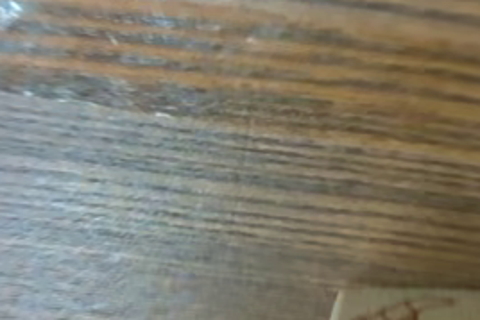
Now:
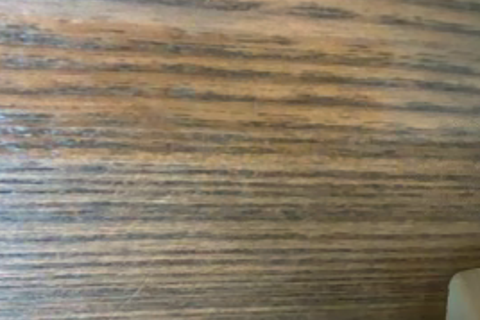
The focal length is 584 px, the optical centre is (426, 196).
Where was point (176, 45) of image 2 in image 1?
[441, 53]
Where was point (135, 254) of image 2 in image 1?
[369, 231]
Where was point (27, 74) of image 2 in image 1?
[324, 68]
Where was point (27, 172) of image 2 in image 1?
[304, 148]
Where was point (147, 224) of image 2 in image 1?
[385, 205]
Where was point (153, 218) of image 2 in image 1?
[391, 200]
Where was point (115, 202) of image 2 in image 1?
[364, 182]
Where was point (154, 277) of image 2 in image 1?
[379, 254]
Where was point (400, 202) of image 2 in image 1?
out of view
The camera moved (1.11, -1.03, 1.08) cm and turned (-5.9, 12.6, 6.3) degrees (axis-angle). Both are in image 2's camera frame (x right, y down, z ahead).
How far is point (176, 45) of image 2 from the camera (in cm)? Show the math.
Match in image 1: (441, 53)
Lens distortion: small
Corrected for the turn = (441, 53) rotated by (5.9, -12.6, -6.3) degrees = (289, -10)
Parallax in x = 289 - 176 = 113 px
Pixels from centre = 289 - 426 = -137 px
Depth = (focal length * move right - pixels from centre * move ahead) / parallax = (584 * 1.11 - (-137) * 1.08) / 113 = (648.24 - (-147.96)) / 113 = 796.2 / 113 = 7.0 cm
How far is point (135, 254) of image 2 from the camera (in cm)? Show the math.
Match in image 1: (369, 231)
Lens distortion: small
Corrected for the turn = (369, 231) rotated by (5.9, -12.6, -6.3) degrees = (236, 185)
Parallax in x = 236 - 135 = 101 px
Pixels from centre = 236 - 426 = -190 px
Depth = (focal length * move right - pixels from centre * move ahead) / parallax = (584 * 1.11 - (-190) * 1.08) / 101 = (648.24 - (-205.2)) / 101 = 853.44 / 101 = 8.4 cm
